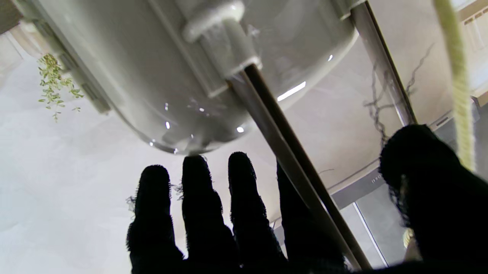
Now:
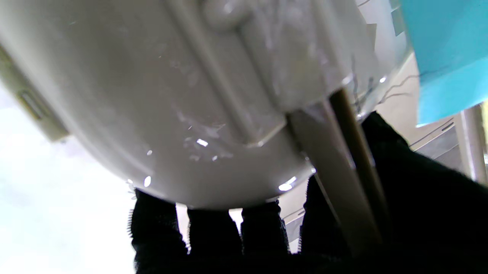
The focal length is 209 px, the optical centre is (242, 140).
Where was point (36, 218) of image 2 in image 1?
[49, 215]
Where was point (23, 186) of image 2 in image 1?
[38, 184]
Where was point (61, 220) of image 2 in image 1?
[73, 216]
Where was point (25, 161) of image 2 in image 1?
[40, 160]
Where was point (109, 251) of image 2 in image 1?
[118, 247]
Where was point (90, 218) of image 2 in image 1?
[101, 214]
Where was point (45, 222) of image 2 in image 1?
[58, 218]
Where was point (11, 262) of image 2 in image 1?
[24, 259]
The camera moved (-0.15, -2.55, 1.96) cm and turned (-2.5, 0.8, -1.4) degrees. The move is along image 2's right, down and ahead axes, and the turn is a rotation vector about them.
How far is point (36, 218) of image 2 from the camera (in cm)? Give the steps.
Same point in image 1: (49, 215)
Lens distortion: small
Without the rotation = (49, 215) rotated by (2.5, -0.8, 1.4) degrees = (45, 201)
Parallax in y = 201 - 218 = -17 px
Pixels from centre = 201 - 140 = 61 px
Depth = (focal length · move down - pixels from centre · move ahead) / parallax = (209 · (-2.55) - 61 · 1.96) / (-17) = (-532.95 - 119.56) / (-17) = -652.51 / (-17) = 38.4 cm
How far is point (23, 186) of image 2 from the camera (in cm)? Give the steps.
Same point in image 1: (38, 184)
Lens distortion: small
Without the rotation = (38, 184) rotated by (2.5, -0.8, 1.4) degrees = (33, 170)
Parallax in y = 170 - 186 = -16 px
Pixels from centre = 170 - 140 = 30 px
Depth = (focal length · move down - pixels from centre · move ahead) / parallax = (209 · (-2.55) - 30 · 1.96) / (-16) = (-532.95 - 58.8) / (-16) = -591.75 / (-16) = 37.0 cm
